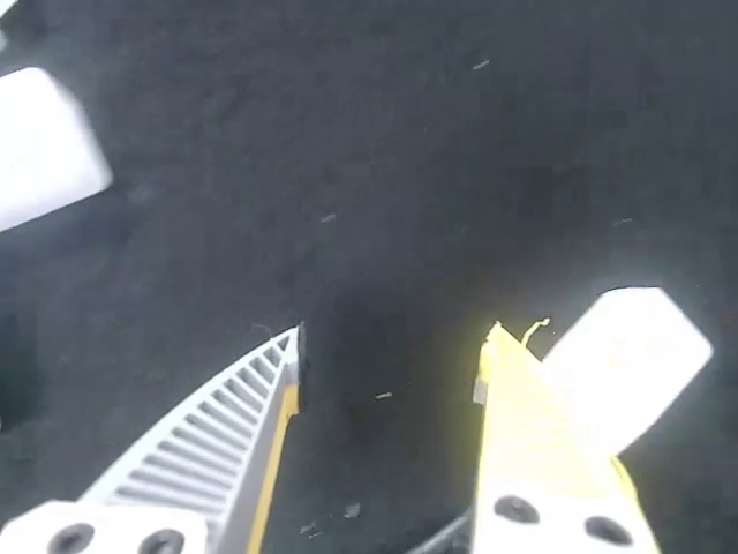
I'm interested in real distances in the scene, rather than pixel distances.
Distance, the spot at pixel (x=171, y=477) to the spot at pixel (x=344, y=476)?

87 mm.

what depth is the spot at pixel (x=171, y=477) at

79 mm.

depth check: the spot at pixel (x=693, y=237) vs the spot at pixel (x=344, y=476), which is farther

The spot at pixel (x=693, y=237).

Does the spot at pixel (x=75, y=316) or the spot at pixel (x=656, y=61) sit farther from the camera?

The spot at pixel (x=656, y=61).

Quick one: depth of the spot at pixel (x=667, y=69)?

202 mm.

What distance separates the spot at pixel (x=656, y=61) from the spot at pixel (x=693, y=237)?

69 mm.

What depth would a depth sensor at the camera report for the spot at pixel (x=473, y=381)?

168 mm.

